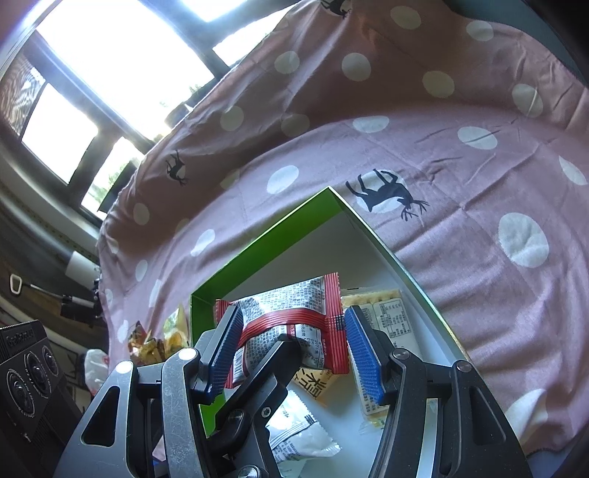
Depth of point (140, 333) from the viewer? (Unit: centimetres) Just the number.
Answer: 36.2
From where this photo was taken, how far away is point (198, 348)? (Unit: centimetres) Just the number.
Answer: 8.1
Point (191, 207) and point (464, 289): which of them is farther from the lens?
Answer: point (191, 207)
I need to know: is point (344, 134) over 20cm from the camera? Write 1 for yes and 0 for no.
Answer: 1
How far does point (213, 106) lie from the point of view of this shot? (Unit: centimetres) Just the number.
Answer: 48.2
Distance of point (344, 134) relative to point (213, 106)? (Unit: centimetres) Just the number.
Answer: 36.5
